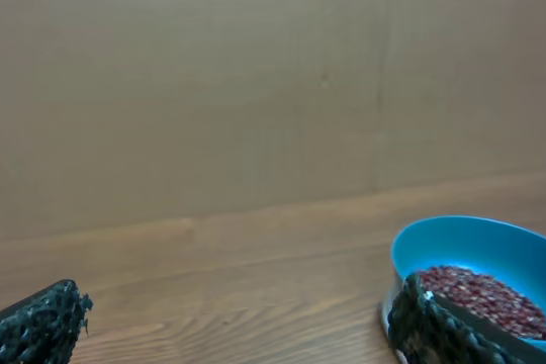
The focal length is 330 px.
**Question:** Where does the blue bowl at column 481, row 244 sit, left or right, with respect to the gripper?
**Answer:** Right

**Question:** From this vantage point, how far off is the blue bowl in mm?
**Answer:** 372 mm

